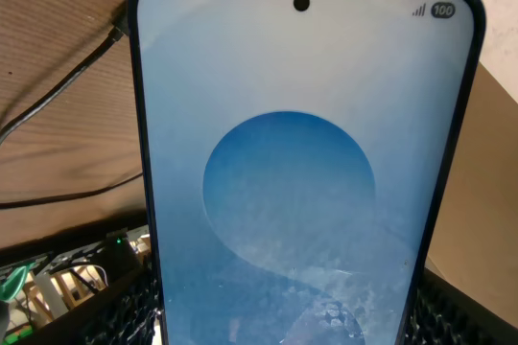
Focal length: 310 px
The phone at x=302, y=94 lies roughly 2 in from the fingertips.
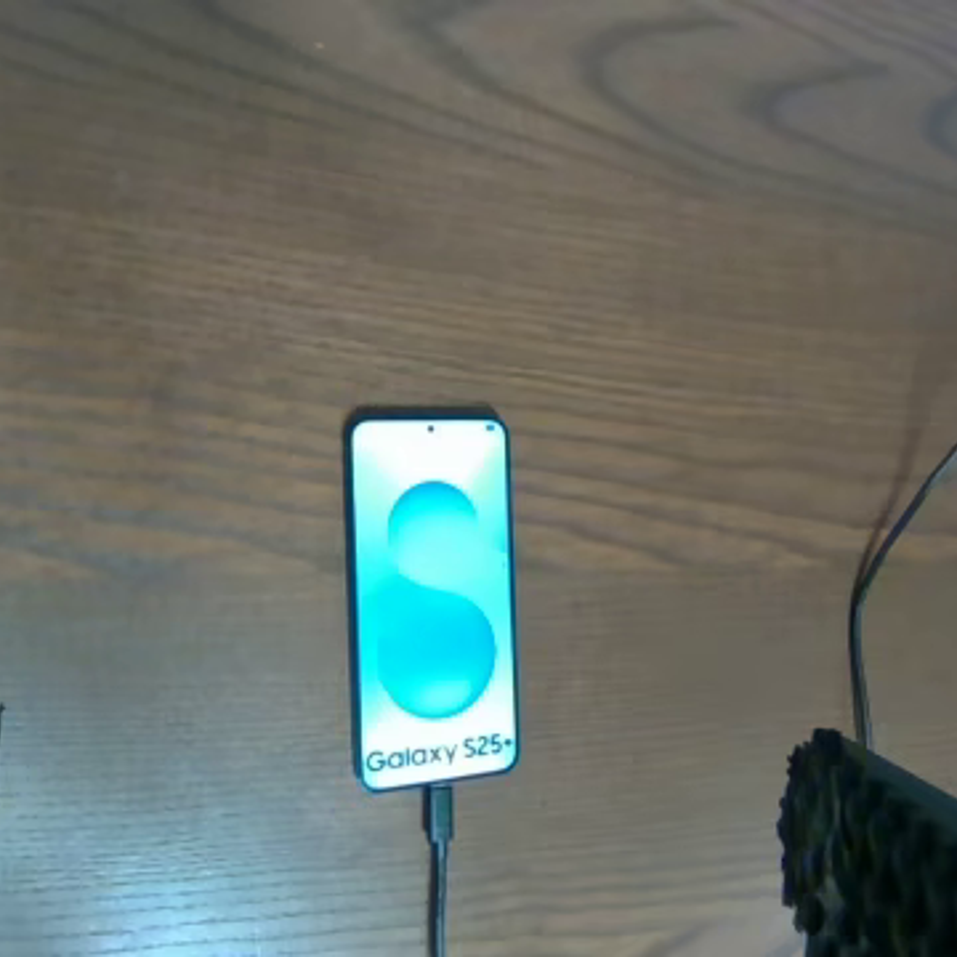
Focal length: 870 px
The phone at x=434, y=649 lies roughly 11 in from the fingertips.
